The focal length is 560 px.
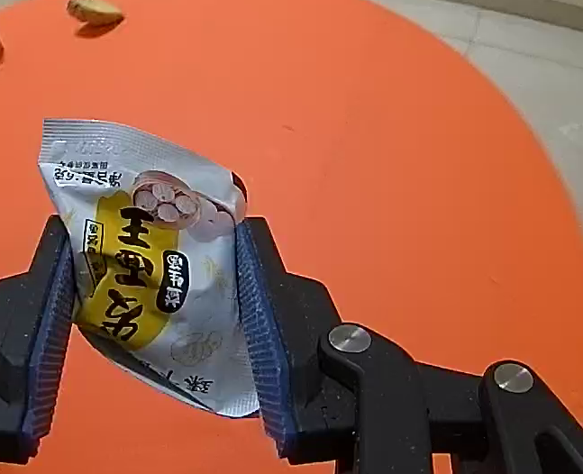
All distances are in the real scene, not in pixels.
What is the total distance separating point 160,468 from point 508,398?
6.07 inches

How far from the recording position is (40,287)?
0.09 m

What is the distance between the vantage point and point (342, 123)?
291 mm

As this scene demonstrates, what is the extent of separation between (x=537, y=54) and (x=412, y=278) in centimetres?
133.9

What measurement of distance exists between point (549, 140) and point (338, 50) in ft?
3.38

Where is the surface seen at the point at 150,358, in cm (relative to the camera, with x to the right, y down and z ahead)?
(-2.8, 2.6, 11.4)

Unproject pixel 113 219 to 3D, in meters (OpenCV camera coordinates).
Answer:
(-0.037, -0.003, 0.113)

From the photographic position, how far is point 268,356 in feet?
0.30

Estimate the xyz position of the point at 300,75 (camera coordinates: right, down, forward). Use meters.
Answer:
(0.007, -0.093, 0.316)

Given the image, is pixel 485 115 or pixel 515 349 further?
pixel 485 115

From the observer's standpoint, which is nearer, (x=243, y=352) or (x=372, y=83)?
(x=243, y=352)

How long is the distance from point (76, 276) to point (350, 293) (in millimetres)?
142

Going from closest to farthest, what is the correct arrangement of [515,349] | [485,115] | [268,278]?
[268,278] → [515,349] → [485,115]

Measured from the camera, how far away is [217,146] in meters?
0.29

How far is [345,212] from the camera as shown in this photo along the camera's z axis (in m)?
0.26

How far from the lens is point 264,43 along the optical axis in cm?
33.9

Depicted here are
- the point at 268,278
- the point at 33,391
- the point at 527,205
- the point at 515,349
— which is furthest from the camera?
the point at 527,205

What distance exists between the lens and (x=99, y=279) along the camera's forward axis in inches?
4.37

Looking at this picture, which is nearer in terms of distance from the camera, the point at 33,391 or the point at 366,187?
the point at 33,391

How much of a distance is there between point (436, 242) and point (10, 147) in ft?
0.82

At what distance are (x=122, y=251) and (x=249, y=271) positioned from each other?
0.088 ft

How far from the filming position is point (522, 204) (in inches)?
9.74

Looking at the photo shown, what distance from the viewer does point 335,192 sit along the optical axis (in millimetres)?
265
